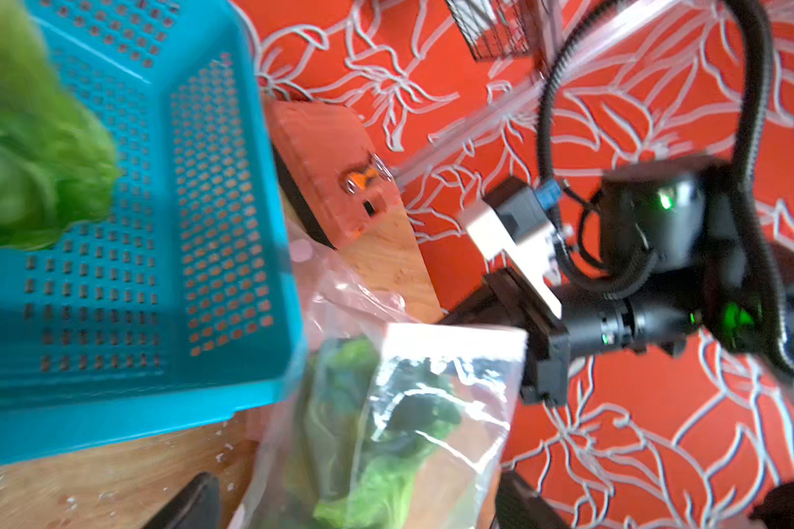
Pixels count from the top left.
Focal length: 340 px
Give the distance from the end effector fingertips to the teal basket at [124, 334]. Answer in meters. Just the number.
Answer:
0.219
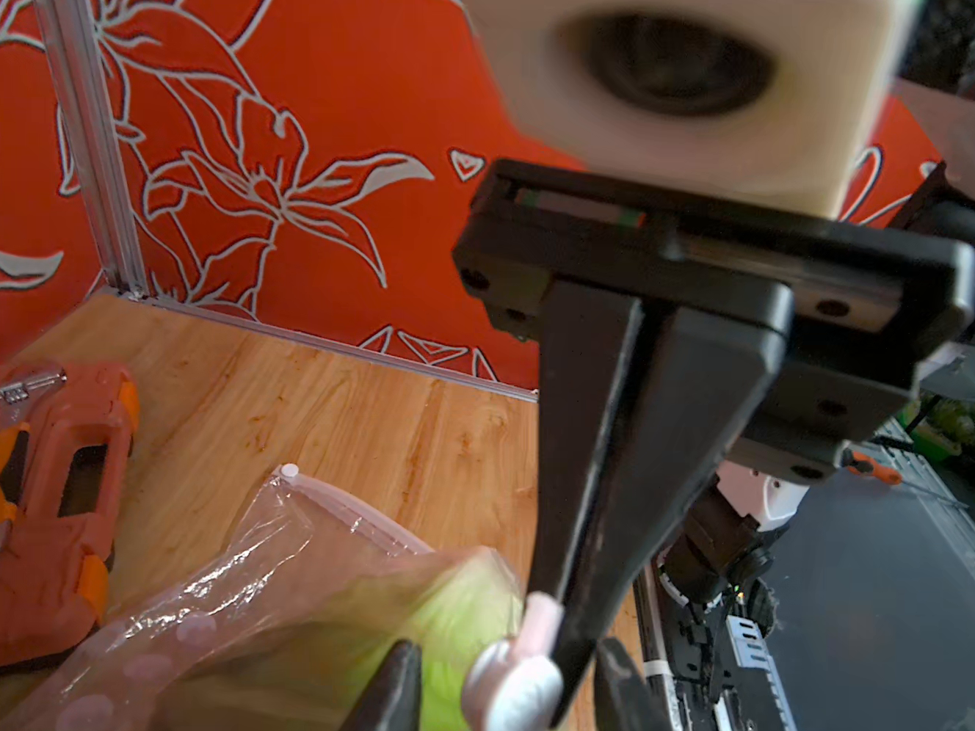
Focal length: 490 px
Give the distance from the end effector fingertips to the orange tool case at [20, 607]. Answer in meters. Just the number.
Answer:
0.409
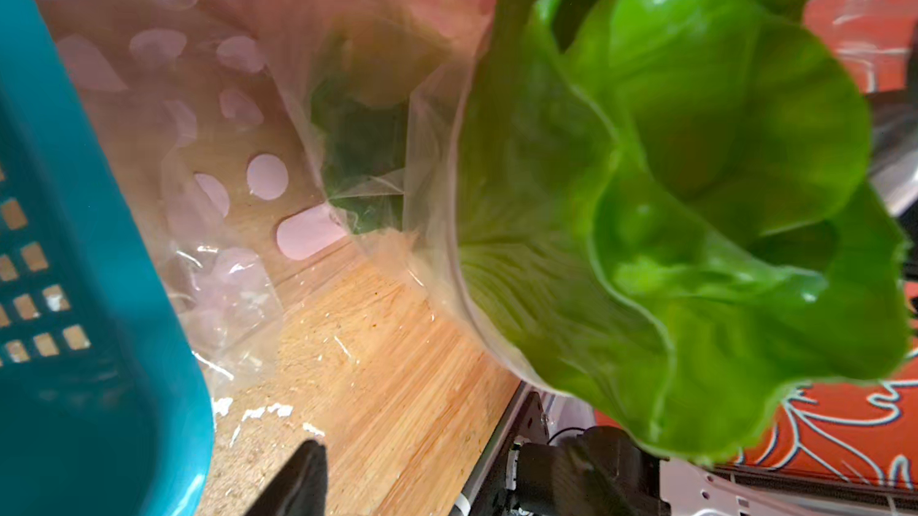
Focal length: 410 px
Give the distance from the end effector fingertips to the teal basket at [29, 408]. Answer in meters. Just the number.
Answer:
0.124
